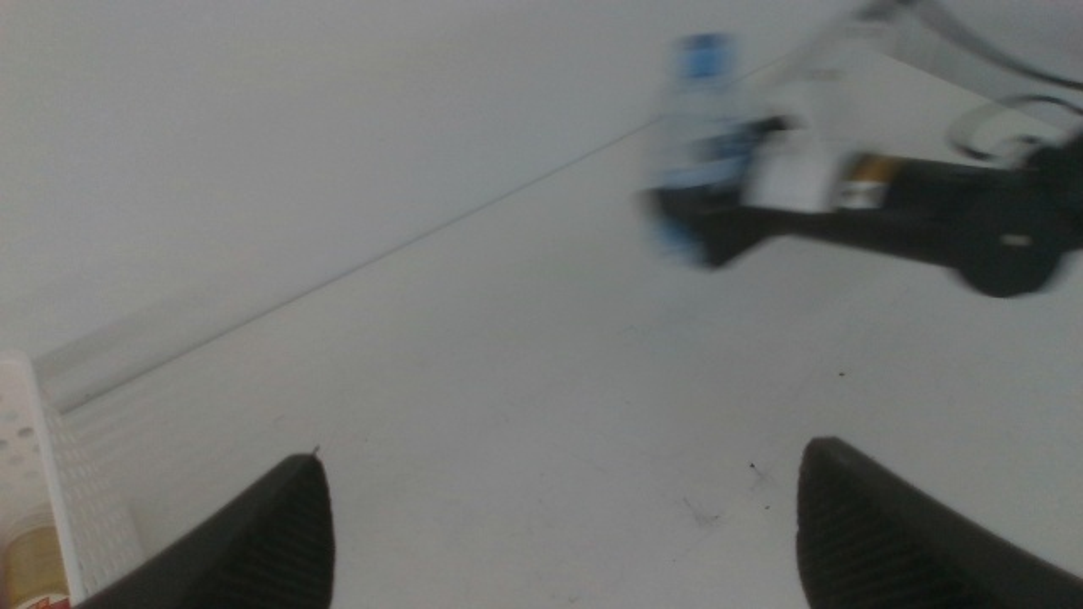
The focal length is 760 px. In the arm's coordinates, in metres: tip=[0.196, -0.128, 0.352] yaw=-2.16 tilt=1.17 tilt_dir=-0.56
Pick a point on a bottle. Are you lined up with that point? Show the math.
Bottle: pixel (696, 137)
Going straight down, the gripper lands: below the picture
Error right in the picture ≈ 0.081 m
Error up in the picture ≈ 0.352 m
Picture right, in the arm's axes = (cos(yaw), sin(yaw)) = (cos(-2.16), sin(-2.16)) = (-0.556, -0.831)
Picture up, in the arm's axes = (-sin(yaw), cos(yaw)) = (0.831, -0.556)
Move = error right × picture right + error up × picture up = 0.081 × (-0.556, -0.831) + 0.352 × (0.831, -0.556) = (0.247, -0.263) m
Goal = tip + move = (0.196, -0.128) + (0.247, -0.263) = (0.443, -0.391) m
Length of the move = √(0.247² + (-0.263)²) = 0.361 m
Lined up (within 0.02 m)? 0.361 ≥ 0.02, so no
